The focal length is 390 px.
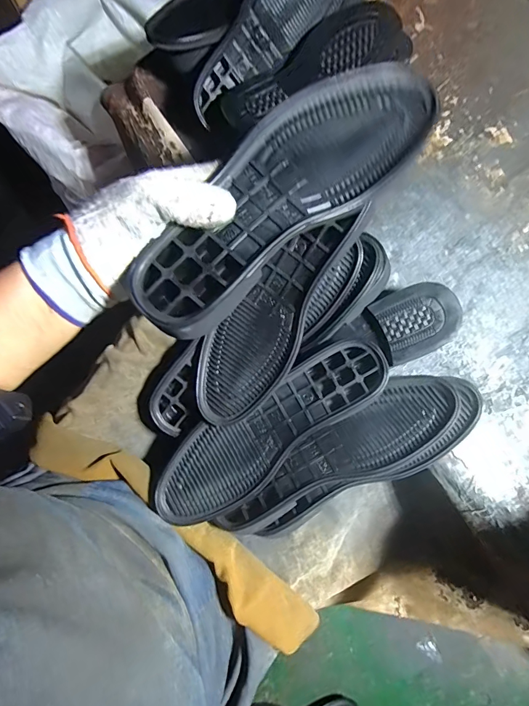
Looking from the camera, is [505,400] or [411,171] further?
[411,171]

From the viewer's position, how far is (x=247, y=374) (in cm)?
42.5

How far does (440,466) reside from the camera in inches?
16.73

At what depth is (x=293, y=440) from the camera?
412 mm

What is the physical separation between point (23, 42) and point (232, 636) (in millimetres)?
1026

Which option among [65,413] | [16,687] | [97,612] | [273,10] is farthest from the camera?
[273,10]

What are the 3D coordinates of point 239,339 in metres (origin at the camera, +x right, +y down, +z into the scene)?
(-0.027, -0.011, 0.427)

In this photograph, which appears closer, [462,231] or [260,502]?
[260,502]

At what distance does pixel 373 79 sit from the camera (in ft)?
1.095

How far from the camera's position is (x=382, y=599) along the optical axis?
594 mm

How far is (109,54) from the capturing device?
0.915m

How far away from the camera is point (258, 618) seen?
375mm

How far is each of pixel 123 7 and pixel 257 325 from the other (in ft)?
2.729

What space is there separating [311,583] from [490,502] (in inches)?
8.55

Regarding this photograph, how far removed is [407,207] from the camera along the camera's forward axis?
1.690 feet

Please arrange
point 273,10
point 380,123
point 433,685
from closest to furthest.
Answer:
point 380,123 < point 273,10 < point 433,685

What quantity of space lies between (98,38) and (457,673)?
154.1 cm

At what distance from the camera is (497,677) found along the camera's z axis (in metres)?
0.787

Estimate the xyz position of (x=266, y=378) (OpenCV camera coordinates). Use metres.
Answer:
(0.002, 0.031, 0.421)

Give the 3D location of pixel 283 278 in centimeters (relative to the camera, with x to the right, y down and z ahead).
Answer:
(1.9, -7.4, 40.9)

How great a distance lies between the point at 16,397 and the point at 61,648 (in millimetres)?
207

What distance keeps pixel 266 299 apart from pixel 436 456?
24.7 cm

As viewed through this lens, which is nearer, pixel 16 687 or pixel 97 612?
pixel 16 687
